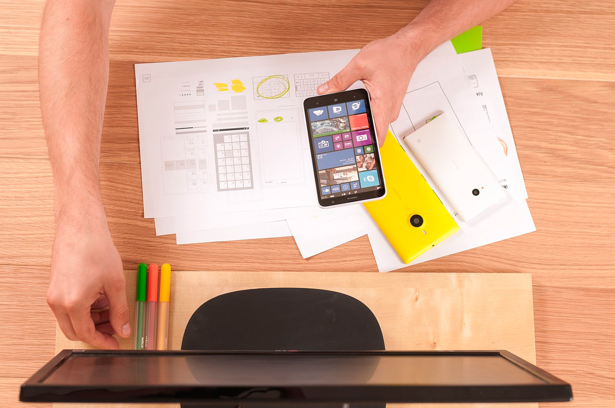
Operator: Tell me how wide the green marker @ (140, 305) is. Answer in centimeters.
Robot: 1.2cm.
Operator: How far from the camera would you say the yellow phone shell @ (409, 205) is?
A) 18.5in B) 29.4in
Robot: B
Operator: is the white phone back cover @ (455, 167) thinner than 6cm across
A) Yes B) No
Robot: B
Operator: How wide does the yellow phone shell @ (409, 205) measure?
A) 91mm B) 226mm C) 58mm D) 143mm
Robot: A
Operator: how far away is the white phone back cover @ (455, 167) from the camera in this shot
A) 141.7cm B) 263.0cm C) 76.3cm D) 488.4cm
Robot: C
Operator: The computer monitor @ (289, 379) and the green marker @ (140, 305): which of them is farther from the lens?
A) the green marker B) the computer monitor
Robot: A
